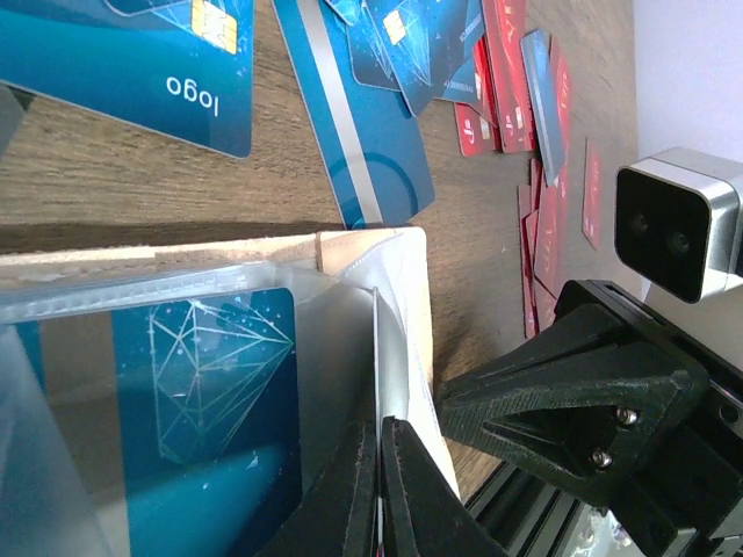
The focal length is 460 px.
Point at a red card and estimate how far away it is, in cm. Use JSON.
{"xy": [592, 190], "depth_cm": 38.9}
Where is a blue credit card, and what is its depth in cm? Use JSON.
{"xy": [166, 69], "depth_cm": 8.7}
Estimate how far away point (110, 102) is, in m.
0.078
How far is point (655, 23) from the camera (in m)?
0.630
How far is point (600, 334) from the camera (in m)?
0.169
